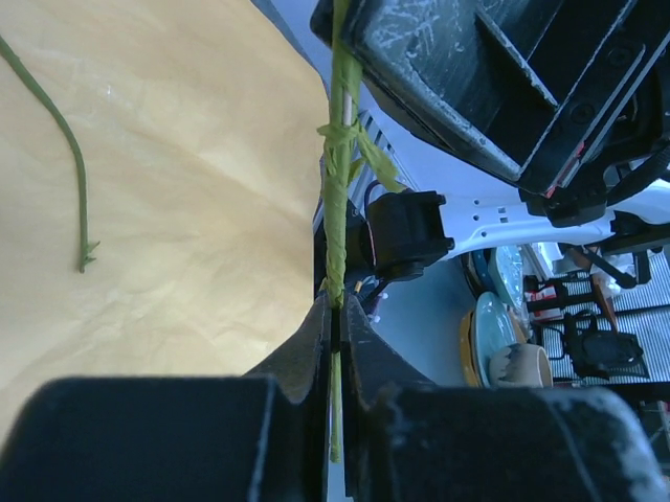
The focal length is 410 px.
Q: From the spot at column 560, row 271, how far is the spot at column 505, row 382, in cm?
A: About 93.4 centimetres
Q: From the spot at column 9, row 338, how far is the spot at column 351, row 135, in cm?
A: About 25.8 centimetres
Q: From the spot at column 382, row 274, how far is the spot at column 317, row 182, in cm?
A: About 15.7 centimetres
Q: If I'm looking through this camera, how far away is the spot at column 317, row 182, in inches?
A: About 20.1 inches
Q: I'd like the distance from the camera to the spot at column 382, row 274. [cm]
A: About 42.6 centimetres
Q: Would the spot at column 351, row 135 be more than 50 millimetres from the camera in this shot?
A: Yes
